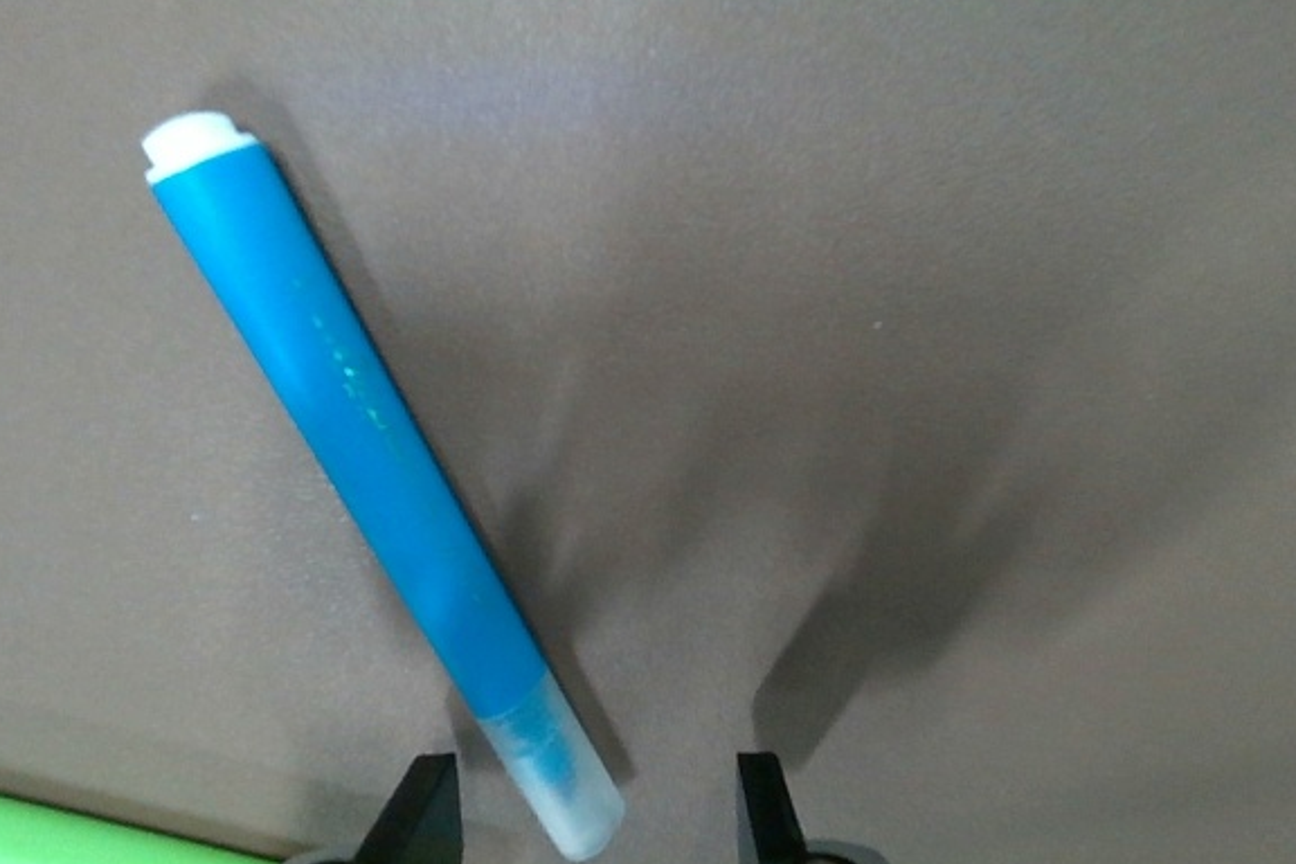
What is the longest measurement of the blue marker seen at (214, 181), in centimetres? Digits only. 13.4
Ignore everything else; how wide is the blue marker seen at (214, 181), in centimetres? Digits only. 1.5
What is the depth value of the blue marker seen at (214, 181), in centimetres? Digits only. 10.8
